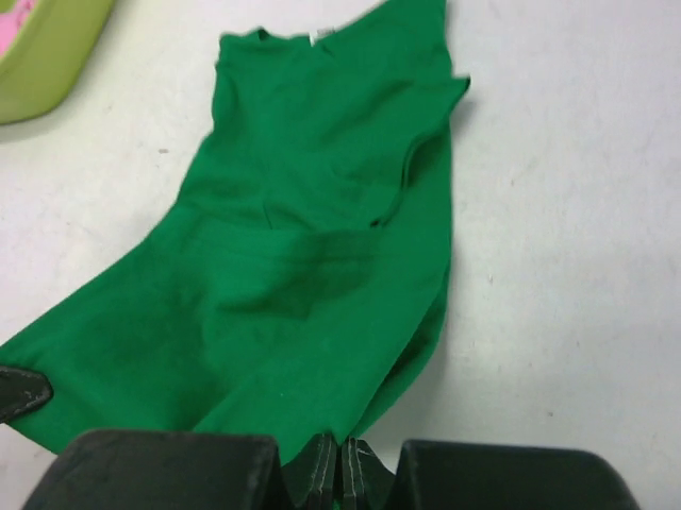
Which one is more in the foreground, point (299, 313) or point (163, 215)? point (299, 313)
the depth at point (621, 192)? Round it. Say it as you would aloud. twenty-one centimetres
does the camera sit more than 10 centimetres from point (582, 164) yes
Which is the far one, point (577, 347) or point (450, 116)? point (450, 116)
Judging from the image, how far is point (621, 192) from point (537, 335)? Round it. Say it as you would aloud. eight centimetres
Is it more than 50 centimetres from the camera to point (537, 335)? no
